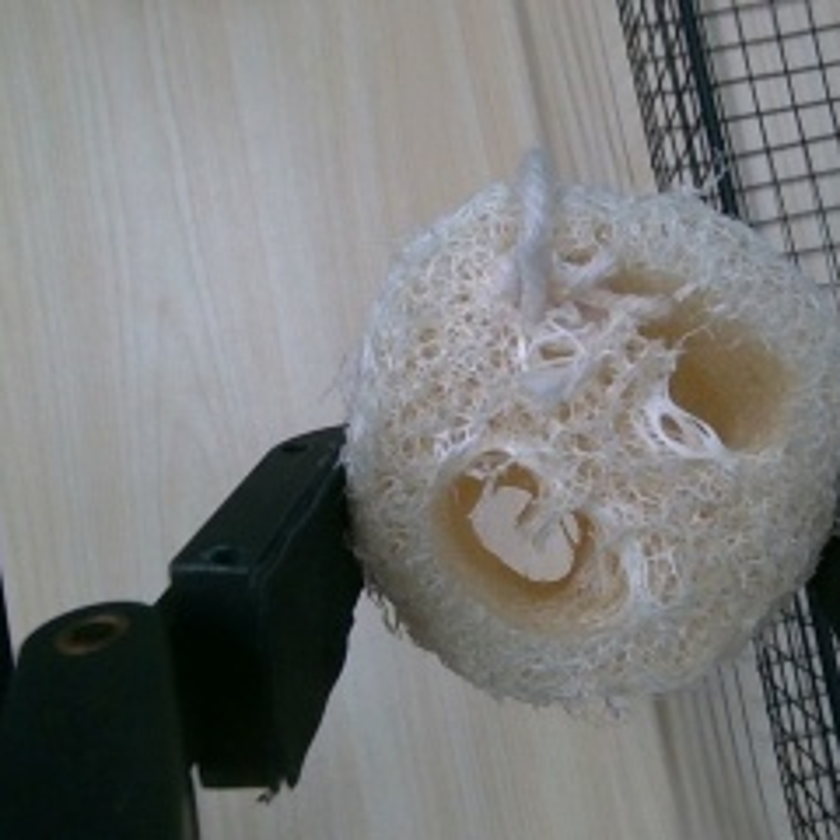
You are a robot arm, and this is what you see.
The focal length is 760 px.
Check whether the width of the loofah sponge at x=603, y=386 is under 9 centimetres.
Yes

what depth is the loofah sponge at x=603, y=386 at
That's 8.2 centimetres.

